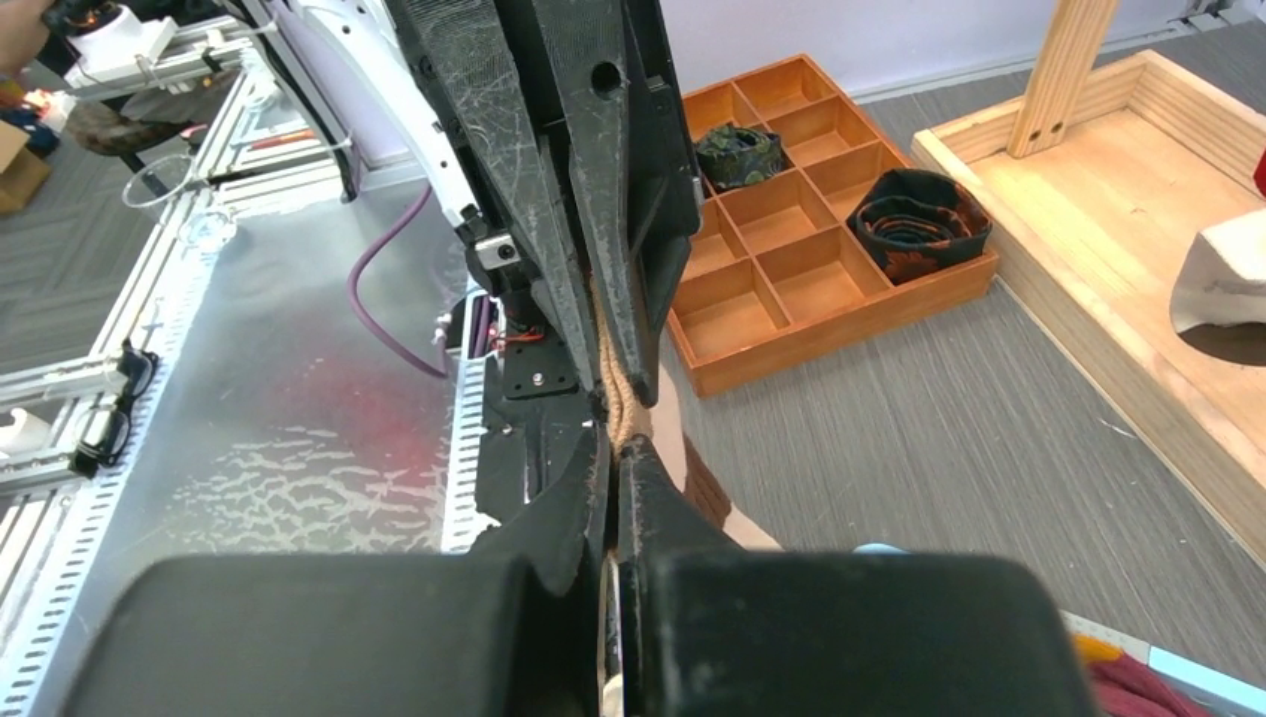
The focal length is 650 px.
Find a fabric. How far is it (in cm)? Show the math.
Pixel: (920, 223)
Endpoints: (881, 175), (953, 265)
Span in pixels = sqrt((953 - 881)^2 + (265 - 175)^2) = 115 px
Real span: about 9.5 cm
Distance = focal length * real span / span in pixels = 650 * 9.5 / 115 = 53.7 cm
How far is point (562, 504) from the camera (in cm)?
9.9
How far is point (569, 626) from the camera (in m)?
0.048
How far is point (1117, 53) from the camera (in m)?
0.677
